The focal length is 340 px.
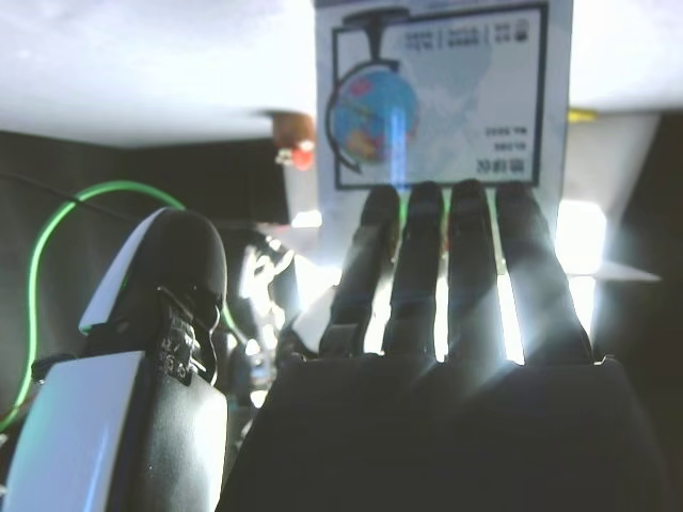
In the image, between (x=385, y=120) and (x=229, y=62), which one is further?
(x=229, y=62)

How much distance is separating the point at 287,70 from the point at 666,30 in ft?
1.022

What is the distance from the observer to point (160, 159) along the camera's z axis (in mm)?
790

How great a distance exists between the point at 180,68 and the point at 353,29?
0.646 ft

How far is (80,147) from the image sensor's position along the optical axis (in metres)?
0.658

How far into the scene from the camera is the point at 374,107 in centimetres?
21.3

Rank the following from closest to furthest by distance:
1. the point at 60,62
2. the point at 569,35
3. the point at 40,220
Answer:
the point at 569,35 < the point at 60,62 < the point at 40,220

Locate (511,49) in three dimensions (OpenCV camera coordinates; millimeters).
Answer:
(85, -120, 188)

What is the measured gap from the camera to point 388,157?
215 mm

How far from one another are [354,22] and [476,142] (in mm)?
107

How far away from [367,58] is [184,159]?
28.15 inches

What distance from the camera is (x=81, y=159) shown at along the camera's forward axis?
661 millimetres

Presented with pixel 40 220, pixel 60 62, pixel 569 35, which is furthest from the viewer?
pixel 40 220

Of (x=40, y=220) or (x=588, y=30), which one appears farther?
(x=40, y=220)

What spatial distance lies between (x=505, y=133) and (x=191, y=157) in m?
0.766

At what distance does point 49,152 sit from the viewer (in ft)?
1.988

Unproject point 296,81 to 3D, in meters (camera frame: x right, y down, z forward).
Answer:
(-0.071, -0.187, 0.351)

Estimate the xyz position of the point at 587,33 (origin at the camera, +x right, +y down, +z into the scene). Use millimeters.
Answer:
(171, -172, 246)

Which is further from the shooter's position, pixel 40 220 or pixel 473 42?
pixel 40 220

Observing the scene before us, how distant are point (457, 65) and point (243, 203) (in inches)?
25.50

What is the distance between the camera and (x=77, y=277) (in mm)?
650

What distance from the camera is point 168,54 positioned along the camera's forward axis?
0.276m

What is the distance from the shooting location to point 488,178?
7.96 inches
